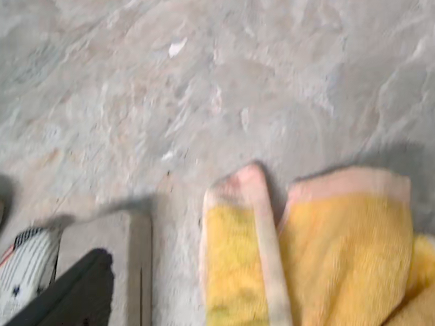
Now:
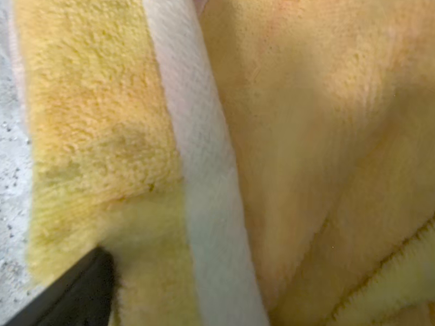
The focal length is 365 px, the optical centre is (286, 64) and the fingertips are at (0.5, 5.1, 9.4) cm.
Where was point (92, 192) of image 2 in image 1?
[229, 318]
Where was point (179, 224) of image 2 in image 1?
out of view
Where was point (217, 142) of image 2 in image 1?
[282, 294]
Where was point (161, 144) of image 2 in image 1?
[259, 295]
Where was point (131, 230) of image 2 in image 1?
out of view
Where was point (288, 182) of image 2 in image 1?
[310, 313]
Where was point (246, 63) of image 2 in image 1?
[296, 257]
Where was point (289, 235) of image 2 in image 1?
out of view
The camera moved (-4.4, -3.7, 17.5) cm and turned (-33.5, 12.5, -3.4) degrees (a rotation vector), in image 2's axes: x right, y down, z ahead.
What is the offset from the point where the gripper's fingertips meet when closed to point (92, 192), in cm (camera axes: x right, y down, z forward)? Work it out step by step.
In image 1: (229, 318)
Lens distortion: small, but non-square pixels can throw off triangulation
Depth by eye ≈ 9.5 cm
Right of the camera ≈ -5.1 cm
Down from the camera ≈ 3.1 cm
From the fingertips = (right, down, depth) - fingertips = (-5.1, 3.1, 9.5) - (0.5, 5.1, 9.4) = (-5.6, -2.0, 0.1) cm
Would the fingertips close on that exact spot? no
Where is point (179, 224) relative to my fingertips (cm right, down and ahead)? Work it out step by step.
In image 1: out of view, so can't triangulate
Depth by eye ≈ 9.3 cm
Right of the camera ≈ -2.8 cm
Down from the camera ≈ 3.8 cm
From the fingertips = (right, down, depth) - fingertips = (-2.8, 3.8, 9.3) - (0.5, 5.1, 9.4) = (-3.3, -1.3, -0.1) cm
Would the fingertips close on that exact spot? maybe
